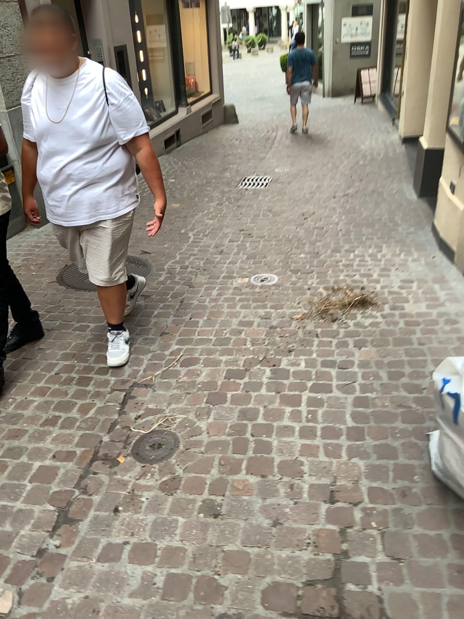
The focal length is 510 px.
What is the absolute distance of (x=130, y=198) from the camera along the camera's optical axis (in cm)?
256

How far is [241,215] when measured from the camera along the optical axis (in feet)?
16.4

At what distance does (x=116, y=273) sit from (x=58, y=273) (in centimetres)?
135

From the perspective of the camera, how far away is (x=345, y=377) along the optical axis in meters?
2.46

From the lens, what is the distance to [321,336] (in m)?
2.83

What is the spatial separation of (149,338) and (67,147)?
118 centimetres

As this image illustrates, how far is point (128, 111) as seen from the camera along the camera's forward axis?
2.34 meters

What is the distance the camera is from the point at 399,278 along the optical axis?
341 centimetres

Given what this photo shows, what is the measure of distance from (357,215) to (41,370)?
10.3 ft

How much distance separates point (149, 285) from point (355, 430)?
2.06 metres

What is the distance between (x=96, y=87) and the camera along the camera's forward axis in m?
2.30

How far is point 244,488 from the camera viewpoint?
1.93m

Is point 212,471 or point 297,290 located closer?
point 212,471

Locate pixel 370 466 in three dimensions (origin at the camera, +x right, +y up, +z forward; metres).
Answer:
(0.53, -0.62, 1.95)

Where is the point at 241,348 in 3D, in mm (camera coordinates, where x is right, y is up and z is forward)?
(59, -250, 2820)

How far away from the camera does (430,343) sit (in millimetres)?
2631

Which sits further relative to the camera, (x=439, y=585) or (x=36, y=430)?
(x=36, y=430)

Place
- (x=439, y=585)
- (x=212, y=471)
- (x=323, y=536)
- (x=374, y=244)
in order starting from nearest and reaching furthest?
(x=439, y=585) → (x=323, y=536) → (x=212, y=471) → (x=374, y=244)

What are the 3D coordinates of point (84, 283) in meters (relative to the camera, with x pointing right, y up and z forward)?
(-1.09, 0.15, 3.81)

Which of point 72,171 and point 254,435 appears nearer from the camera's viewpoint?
point 254,435

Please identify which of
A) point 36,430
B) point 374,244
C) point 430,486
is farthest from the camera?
point 374,244

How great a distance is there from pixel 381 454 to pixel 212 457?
67 centimetres

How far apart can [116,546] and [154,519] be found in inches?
6.1
